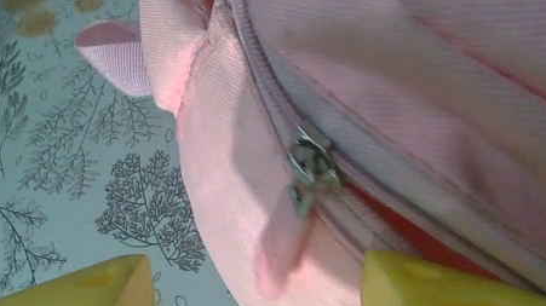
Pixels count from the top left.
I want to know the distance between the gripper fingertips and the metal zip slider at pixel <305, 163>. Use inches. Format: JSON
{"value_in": 0.9}

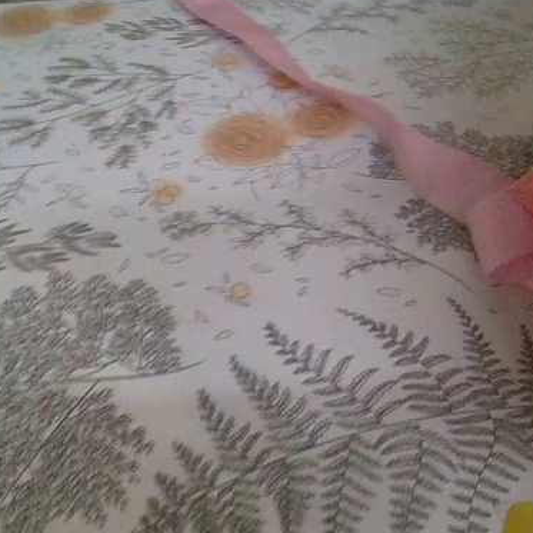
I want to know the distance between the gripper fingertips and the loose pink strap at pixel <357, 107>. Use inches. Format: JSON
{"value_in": 9.4}

